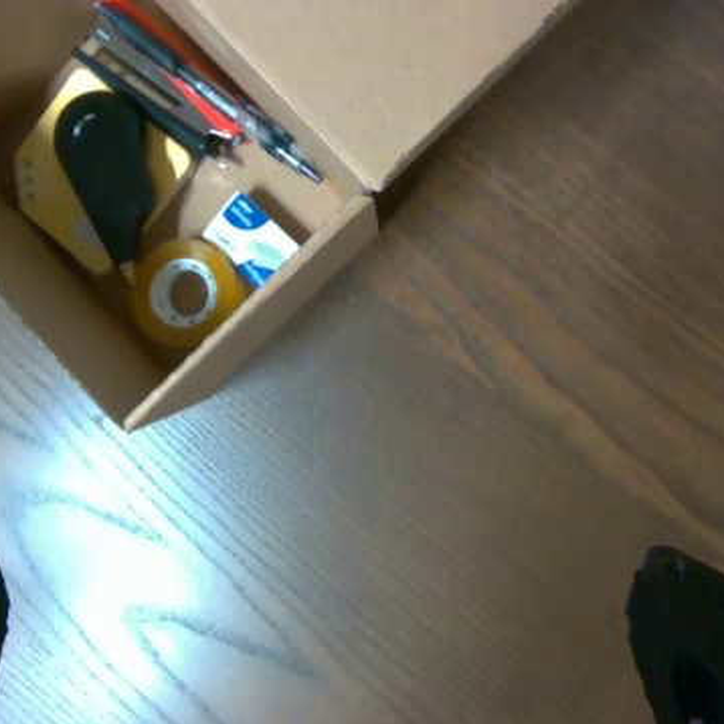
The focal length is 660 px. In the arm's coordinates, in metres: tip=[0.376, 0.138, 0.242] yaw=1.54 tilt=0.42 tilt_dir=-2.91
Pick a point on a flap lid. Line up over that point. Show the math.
Flap lid: pixel (379, 67)
Spot straight below the gripper: (365, 417)
Gap right in the picture ≈ 0.008 m
Gap up in the picture ≈ 0.136 m
Picture right, in the arm's axes = (cos(yaw), sin(yaw)) = (cos(1.54), sin(1.54)) = (0.031, 1.000)
Picture up, in the arm's axes = (-sin(yaw), cos(yaw)) = (-1.000, 0.031)
Move = gap right × picture right + gap up × picture up = 0.008 × (0.031, 1.000) + 0.136 × (-1.000, 0.031) = (-0.136, 0.012) m
New position = tip + move = (0.376, 0.138) + (-0.136, 0.012) = (0.240, 0.150) m
Length of the move = √((-0.136)² + 0.012²) = 0.137 m
Lined up already (within 0.02 m)? 0.137 ≥ 0.02, so no
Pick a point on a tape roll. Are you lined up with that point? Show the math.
Tape roll: pixel (181, 261)
Spot straight below the gripper: (365, 417)
Gap right in the picture ≈ -0.092 m
Gap up in the picture ≈ 0.079 m
Picture right, in the arm's axes = (cos(yaw), sin(yaw)) = (cos(1.54), sin(1.54)) = (0.031, 1.000)
Picture up, in the arm's axes = (-sin(yaw), cos(yaw)) = (-1.000, 0.031)
Move = gap right × picture right + gap up × picture up = -0.092 × (0.031, 1.000) + 0.079 × (-1.000, 0.031) = (-0.082, -0.090) m
New position = tip + move = (0.376, 0.138) + (-0.082, -0.090) = (0.294, 0.048) m
Length of the move = √((-0.082)² + (-0.090)²) = 0.122 m
Lined up (within 0.02 m)? 0.122 ≥ 0.02, so no
